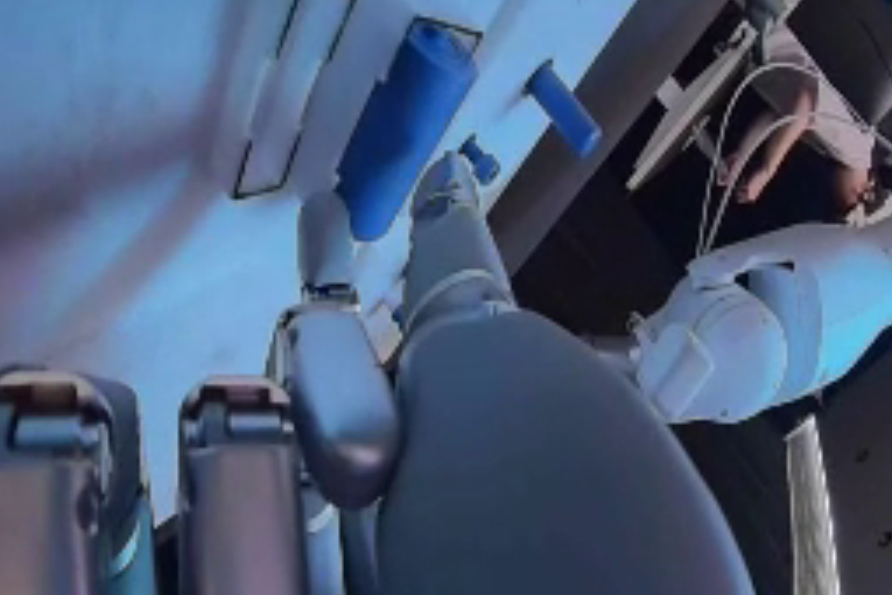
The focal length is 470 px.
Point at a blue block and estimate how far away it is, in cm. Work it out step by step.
Position in the image: (404, 134)
Opposite edges: (365, 111), (433, 148)
Apparent size = sqrt((433 - 365)**2 + (148 - 111)**2) = 77 px
Actual size ~ 2.2 cm
Distance from the camera = focal length * actual size / apparent size = 470 * 2.2 / 77 = 13.4 cm
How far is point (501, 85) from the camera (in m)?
0.213
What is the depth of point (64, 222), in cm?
9.4
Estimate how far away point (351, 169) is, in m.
0.141
